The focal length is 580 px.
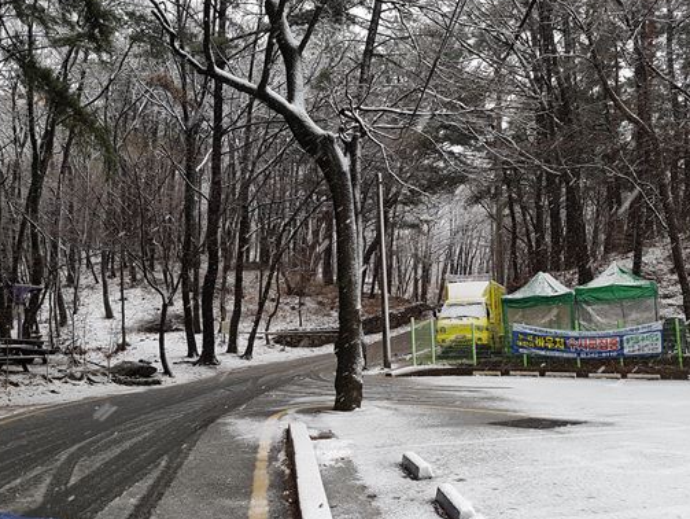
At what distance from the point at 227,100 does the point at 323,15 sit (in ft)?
45.3

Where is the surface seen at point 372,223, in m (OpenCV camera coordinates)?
(2.02, -2.64, 42.96)

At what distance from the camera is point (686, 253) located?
89.8ft

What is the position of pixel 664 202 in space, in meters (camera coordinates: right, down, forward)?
(10.02, -1.78, 18.27)

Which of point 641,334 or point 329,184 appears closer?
point 329,184

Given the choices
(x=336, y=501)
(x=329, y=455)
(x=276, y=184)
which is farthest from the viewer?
(x=276, y=184)

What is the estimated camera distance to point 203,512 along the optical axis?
4.32 m

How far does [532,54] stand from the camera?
11.3 meters

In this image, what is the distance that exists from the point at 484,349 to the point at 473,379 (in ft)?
15.2

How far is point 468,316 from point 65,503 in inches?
770

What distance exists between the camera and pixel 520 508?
12.6ft

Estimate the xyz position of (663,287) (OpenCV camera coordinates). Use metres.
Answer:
(13.61, 1.21, 24.75)

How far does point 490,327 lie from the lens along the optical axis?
74.7 feet

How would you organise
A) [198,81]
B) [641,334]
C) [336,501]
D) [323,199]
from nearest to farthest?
[336,501], [641,334], [198,81], [323,199]

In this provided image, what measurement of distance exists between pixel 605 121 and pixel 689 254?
879cm

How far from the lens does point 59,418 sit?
9.48 m

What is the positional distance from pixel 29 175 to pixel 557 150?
90.6ft

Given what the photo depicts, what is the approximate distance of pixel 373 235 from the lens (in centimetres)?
4777

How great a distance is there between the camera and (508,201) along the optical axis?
121 ft

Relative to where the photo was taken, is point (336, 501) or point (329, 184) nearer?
point (336, 501)

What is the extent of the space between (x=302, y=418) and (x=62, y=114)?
18.9ft

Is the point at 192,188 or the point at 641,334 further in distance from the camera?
the point at 192,188

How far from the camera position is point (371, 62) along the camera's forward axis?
56.5ft
